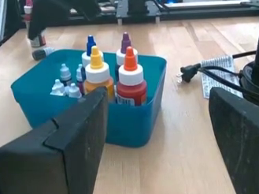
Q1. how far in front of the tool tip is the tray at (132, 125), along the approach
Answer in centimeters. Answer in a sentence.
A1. Measured along the approach axis, the fingertips are short of the tray at (132, 125) by 14.4 cm.

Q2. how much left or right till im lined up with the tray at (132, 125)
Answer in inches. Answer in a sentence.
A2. The arm's lateral step to align the jaws with the tray at (132, 125) is 0.6 in to the left.

